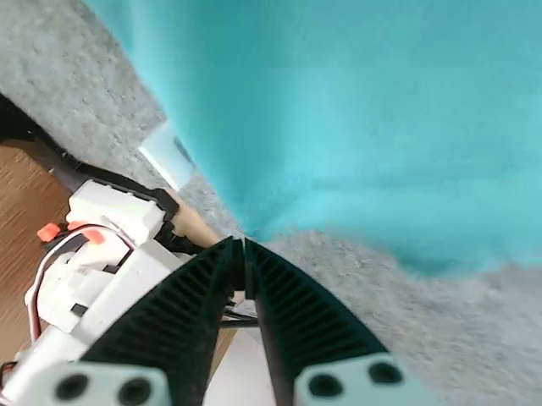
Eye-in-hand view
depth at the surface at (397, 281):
6 inches.
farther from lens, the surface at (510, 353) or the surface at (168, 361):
The surface at (510, 353).
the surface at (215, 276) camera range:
4 inches.
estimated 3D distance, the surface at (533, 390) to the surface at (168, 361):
7 inches.
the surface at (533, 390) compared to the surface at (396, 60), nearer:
The surface at (396, 60).
